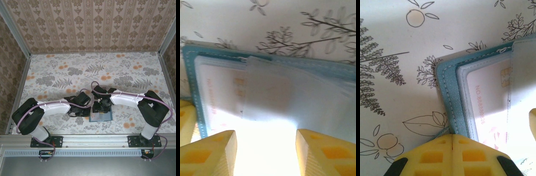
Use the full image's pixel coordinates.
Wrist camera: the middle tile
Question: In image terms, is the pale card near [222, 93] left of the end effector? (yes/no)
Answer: Yes.

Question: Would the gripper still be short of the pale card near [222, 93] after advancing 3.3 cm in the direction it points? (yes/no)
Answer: No.

